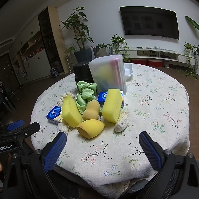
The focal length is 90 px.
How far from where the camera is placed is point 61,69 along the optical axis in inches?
97.85

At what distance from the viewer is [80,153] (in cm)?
16.2

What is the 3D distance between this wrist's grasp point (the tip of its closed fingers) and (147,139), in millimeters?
63

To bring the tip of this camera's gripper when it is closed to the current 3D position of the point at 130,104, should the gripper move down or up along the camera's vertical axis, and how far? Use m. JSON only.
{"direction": "up", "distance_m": 0.031}

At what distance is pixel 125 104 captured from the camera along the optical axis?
0.860ft

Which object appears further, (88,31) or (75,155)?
(88,31)

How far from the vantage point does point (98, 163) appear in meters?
0.139

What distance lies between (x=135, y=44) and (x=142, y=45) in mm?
154

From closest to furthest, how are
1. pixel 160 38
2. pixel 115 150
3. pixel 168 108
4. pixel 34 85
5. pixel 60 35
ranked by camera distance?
1. pixel 115 150
2. pixel 168 108
3. pixel 160 38
4. pixel 60 35
5. pixel 34 85

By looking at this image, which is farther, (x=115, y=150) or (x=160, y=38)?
(x=160, y=38)

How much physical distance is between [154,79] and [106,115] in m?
0.306

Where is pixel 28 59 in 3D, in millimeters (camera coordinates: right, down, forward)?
(-2807, -1656, 2654)

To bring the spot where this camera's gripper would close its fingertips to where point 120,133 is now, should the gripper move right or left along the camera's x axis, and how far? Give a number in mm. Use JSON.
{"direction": "right", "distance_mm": 40}

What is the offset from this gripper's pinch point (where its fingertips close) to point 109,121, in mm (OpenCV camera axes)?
(19, 7, 95)

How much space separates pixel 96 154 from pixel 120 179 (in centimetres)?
6.9

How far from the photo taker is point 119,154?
0.487 feet

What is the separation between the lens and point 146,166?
0.117 m

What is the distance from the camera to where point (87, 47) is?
206.0 centimetres

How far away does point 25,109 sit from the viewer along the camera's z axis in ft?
4.724

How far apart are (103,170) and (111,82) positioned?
9.05 inches

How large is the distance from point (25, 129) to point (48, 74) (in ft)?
10.512

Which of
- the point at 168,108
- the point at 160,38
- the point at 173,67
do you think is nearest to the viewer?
the point at 168,108

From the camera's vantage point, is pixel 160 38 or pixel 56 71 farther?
pixel 56 71

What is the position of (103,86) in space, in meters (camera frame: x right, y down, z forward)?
(0.014, -0.043, 0.293)

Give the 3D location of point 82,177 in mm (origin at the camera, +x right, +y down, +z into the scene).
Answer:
(-31, 135, 122)

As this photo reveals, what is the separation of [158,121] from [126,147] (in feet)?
0.332

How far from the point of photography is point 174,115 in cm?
18.7
